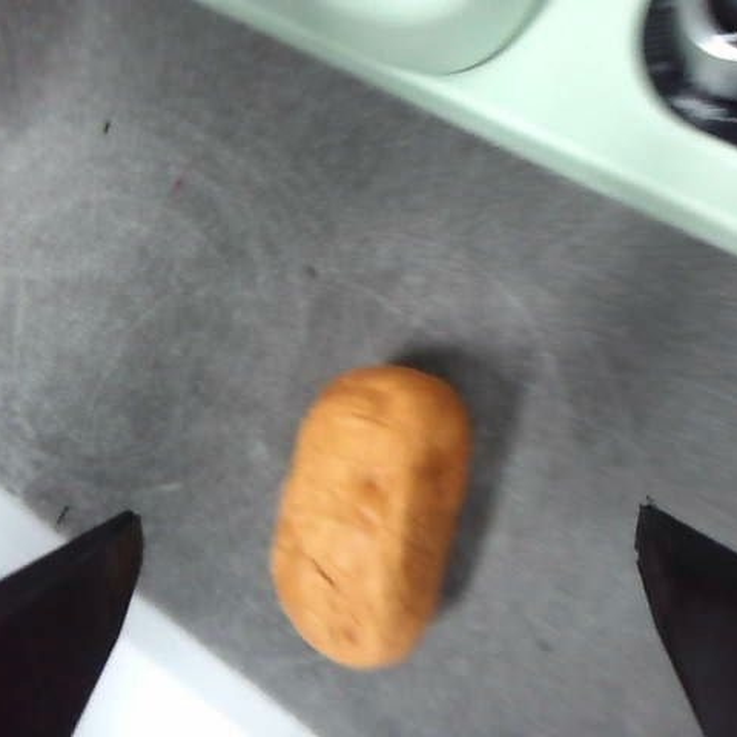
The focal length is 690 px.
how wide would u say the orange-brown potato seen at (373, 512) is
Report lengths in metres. 0.055 metres.
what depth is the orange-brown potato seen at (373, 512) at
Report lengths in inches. 7.5 inches.
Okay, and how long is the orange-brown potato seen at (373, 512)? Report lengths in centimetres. 8.8 centimetres.
